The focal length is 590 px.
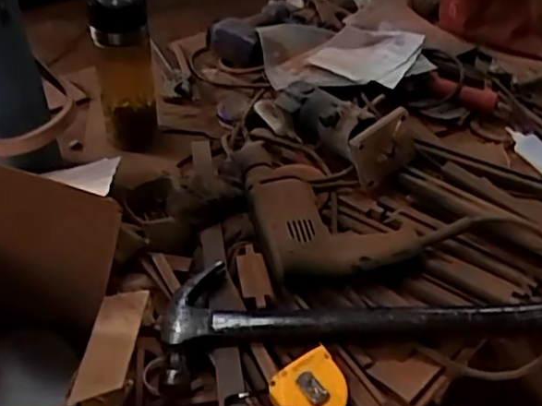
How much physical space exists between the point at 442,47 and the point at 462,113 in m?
0.166

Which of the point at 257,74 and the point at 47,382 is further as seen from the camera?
the point at 257,74

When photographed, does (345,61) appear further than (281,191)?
Yes

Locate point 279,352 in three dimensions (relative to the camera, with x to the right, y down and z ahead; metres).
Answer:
(0.009, 0.157, 0.625)

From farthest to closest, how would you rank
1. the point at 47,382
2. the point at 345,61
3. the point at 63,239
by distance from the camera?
the point at 345,61 → the point at 47,382 → the point at 63,239

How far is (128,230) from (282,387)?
240 mm

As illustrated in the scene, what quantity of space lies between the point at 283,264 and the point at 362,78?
16.09 inches

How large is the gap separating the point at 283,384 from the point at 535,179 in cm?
52.4

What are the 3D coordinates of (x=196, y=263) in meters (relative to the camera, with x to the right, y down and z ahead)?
(-0.089, 0.072, 0.711)

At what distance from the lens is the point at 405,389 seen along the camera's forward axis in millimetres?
593

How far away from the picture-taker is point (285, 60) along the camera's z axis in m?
0.979

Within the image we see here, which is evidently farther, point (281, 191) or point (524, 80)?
point (524, 80)

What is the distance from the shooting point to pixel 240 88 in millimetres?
987

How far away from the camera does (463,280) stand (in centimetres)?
66.8

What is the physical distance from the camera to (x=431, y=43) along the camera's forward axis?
103.3 cm

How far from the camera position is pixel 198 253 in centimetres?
71.1

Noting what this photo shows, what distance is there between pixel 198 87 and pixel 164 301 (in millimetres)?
455

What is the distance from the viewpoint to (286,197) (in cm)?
71.9

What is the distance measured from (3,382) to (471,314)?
45.6cm

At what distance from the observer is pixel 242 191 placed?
730 millimetres

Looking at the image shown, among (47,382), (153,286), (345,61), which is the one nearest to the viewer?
(47,382)

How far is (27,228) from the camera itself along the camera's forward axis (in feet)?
1.570

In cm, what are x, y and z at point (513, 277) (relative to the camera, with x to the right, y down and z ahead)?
(27.9, 8.6, 66.7)
